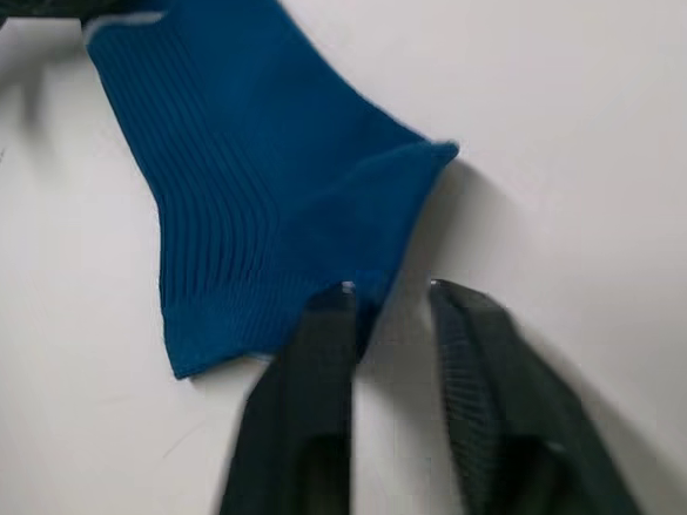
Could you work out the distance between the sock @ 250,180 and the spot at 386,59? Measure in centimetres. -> 6.4 cm
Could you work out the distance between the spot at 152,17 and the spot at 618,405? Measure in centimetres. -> 22.4 cm
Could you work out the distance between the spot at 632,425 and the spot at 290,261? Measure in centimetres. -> 9.1 cm
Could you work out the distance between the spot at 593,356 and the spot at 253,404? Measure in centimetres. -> 8.2 cm
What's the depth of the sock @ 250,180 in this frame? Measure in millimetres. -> 144 mm
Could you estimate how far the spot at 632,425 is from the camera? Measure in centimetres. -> 10.0 cm
